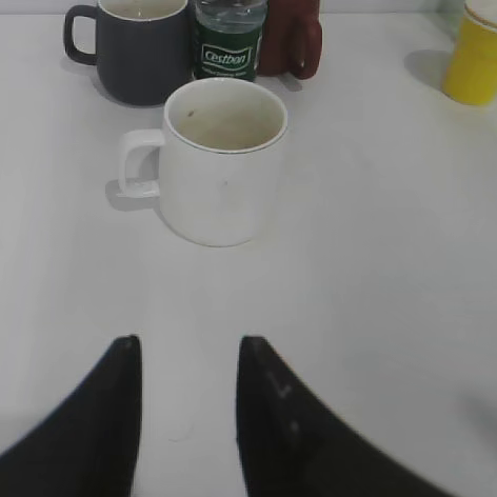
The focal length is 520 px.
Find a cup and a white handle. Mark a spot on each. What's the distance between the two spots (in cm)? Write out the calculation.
Cup: pixel (232, 195), depth ≈ 33.6 cm
White handle: pixel (136, 139), depth ≈ 34.0 cm
Offset in the image plane ≈ 7.3 cm
Depth offset = 34.0 − 33.6 = 0.4 cm
Straight-line distance = √(offset in the image plane² + depth offset²) = √(7.3² + 0.4²) = 7.3 cm
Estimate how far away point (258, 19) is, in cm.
42.4
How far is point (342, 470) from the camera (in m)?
0.07
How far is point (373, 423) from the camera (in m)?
0.29
